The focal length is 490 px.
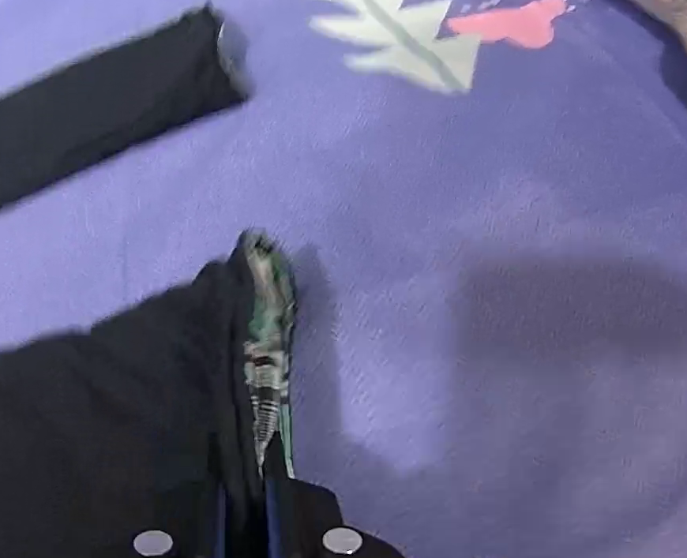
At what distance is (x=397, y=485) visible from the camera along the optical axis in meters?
0.120

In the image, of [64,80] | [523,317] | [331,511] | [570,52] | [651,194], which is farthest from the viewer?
[64,80]

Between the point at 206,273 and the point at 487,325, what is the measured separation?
95 mm

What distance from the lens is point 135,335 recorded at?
0.152m

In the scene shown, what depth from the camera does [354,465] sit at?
0.411 feet

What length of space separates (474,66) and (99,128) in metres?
0.200

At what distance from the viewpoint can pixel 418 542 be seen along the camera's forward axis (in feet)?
0.363

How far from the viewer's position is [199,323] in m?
0.150

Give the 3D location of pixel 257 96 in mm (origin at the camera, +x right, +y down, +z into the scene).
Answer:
(-41, -93, 233)

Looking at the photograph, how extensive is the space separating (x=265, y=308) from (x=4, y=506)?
11.2cm

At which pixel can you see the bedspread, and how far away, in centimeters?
(532, 301), 14.9 centimeters

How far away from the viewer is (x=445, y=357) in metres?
0.142

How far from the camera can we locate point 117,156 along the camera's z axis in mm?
220

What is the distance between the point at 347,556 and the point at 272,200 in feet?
0.466

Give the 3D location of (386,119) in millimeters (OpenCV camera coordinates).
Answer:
(21, -72, 212)

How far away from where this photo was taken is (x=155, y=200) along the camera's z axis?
0.642ft

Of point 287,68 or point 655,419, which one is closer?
point 655,419

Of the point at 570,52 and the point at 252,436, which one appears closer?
the point at 252,436
